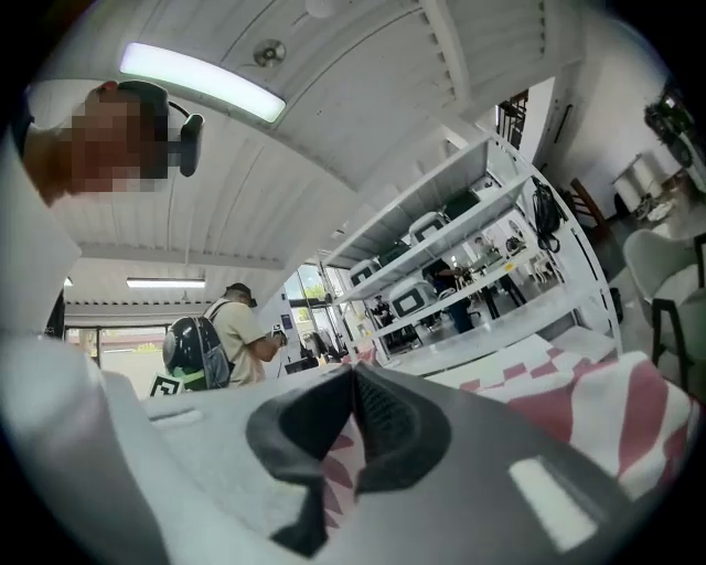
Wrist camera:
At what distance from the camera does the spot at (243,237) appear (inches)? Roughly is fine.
Around 89 inches.
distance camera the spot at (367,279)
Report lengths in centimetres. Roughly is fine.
I'd say 142 centimetres.
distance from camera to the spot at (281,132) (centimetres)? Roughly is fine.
Roughly 125 centimetres from the viewpoint.
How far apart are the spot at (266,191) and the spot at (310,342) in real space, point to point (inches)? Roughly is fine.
The distance is about 171 inches.
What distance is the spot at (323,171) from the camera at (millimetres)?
Approximately 1652 millimetres.
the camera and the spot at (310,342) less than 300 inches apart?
Yep
